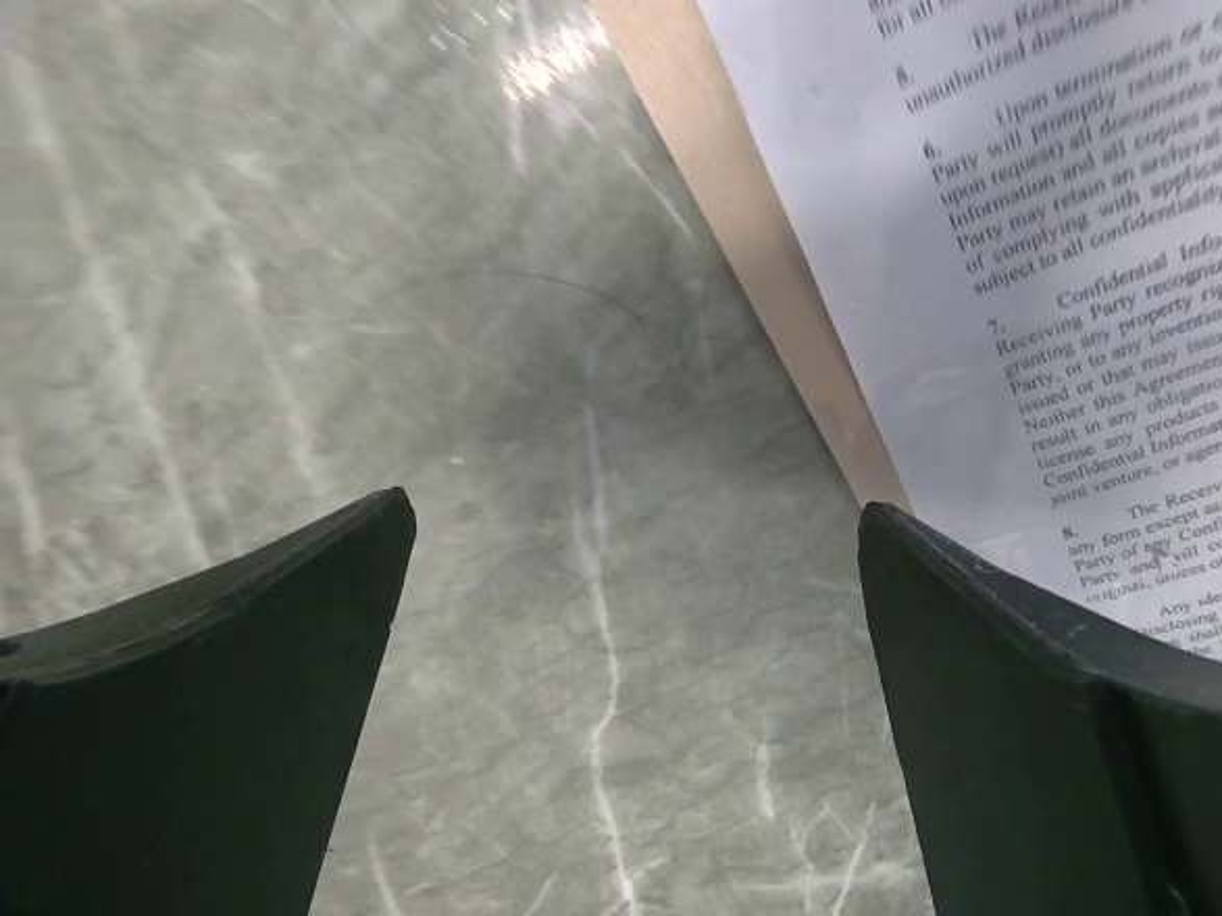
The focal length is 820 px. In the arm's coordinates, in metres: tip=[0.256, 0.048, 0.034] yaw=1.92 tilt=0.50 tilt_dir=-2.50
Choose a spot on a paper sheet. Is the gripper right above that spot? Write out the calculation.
Paper sheet: at (1044, 134)
Where the gripper would land: (655, 457)
Gap right in the image ~ 0.066 m
Gap up in the image ~ 0.067 m
Image right, in the arm's axes = (cos(yaw), sin(yaw)) = (cos(1.92), sin(1.92)) = (-0.342, 0.940)
Image up, in the arm's axes = (-sin(yaw), cos(yaw)) = (-0.940, -0.342)
Move = gap right * image right + gap up * image up = 0.066 * (-0.342, 0.940) + 0.067 * (-0.940, -0.342) = (-0.086, 0.039) m
New position = tip + move = (0.256, 0.048) + (-0.086, 0.039) = (0.170, 0.087) m
Length of the move = sqrt((-0.086)**2 + 0.039**2) = 0.094 m
Lined up (within 0.02 m)? 0.094 >= 0.02, so no
